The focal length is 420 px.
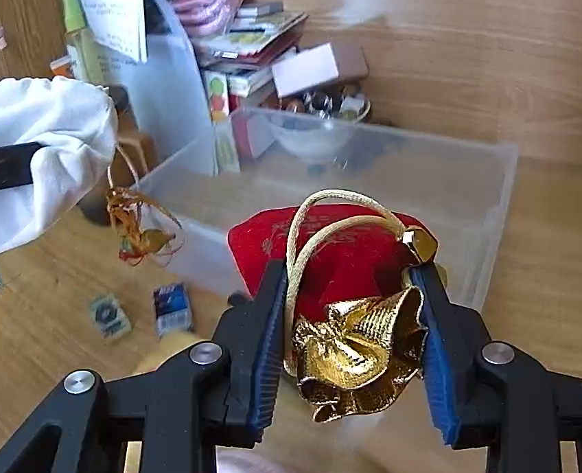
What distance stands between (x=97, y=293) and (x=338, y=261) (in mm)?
289

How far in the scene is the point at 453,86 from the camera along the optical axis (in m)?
0.389

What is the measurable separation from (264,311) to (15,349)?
0.308m

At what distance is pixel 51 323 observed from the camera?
31.2 cm

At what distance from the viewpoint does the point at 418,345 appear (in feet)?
0.322

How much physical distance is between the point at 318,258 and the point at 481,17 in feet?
1.134

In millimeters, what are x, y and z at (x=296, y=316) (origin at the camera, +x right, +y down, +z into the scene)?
(1, 20, 105)

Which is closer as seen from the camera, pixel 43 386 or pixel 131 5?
pixel 43 386

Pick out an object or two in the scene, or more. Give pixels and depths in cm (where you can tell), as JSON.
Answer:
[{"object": "red drawstring pouch", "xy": [340, 256], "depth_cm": 11.2}, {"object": "clear plastic bin", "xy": [443, 174]}, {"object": "small bowl", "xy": [309, 136], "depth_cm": 37.8}]

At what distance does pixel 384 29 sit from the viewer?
0.387 meters

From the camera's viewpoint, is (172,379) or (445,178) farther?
(445,178)

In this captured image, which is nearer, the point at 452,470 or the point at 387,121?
the point at 452,470

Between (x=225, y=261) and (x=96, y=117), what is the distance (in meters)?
0.129

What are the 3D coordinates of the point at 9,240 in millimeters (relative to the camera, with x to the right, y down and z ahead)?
(-141, 8, 178)

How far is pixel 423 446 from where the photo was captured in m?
0.210

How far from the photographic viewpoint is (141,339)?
11.64 inches

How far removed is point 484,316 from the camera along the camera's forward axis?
0.879ft

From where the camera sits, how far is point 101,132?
0.190 metres
